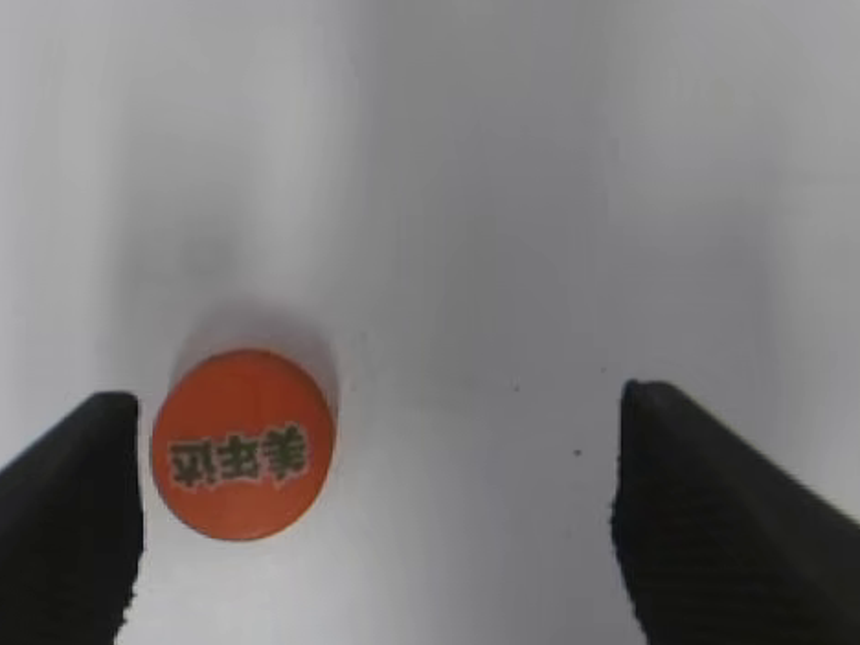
Query: With a tolerance of 4 centimetres, is the gripper pointed at the cap at (243, 443)?
Result: Yep.
Query: How far should I advance the hand so its fingertips are level with the cap at (243, 443)?
Result: About 1.4 centimetres.
